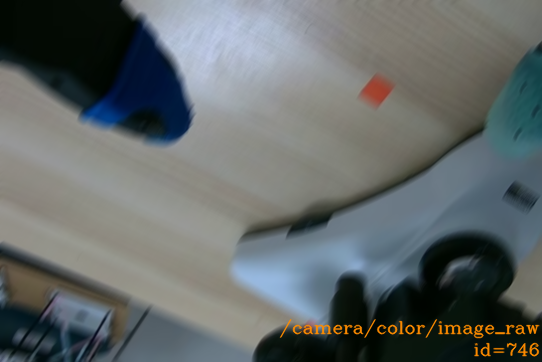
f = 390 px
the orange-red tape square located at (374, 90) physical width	19 millimetres
